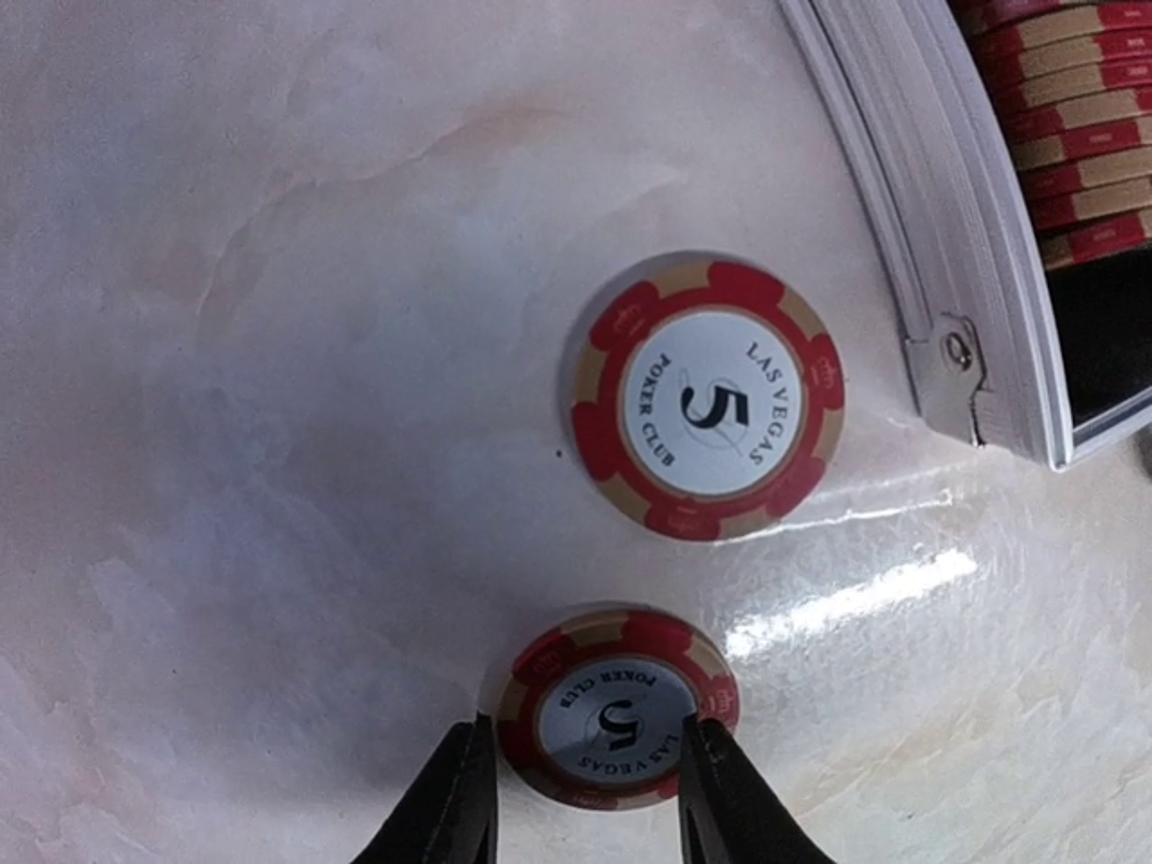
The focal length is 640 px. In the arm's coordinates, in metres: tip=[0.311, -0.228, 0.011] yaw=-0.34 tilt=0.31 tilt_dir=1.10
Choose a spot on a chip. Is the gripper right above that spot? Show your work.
Chip: at (598, 701)
Going straight down, the gripper lands at: (585, 743)
Error right in the picture ≈ 0.002 m
Error up in the picture ≈ 0.009 m
Picture right, in the arm's axes = (cos(yaw), sin(yaw)) = (cos(-0.34), sin(-0.34)) = (0.943, -0.333)
Picture up, in the arm's axes = (-sin(yaw), cos(yaw)) = (0.333, 0.943)
Move = error right * picture right + error up * picture up = 0.002 * (0.943, -0.333) + 0.009 * (0.333, 0.943) = (0.005, 0.008) m
New position = tip + move = (0.311, -0.228) + (0.005, 0.008) = (0.316, -0.220) m
Length of the move = sqrt(0.005^2 + 0.008^2) = 0.009 m
Lined up (within 0.02 m)? 0.009 < 0.02, so yes
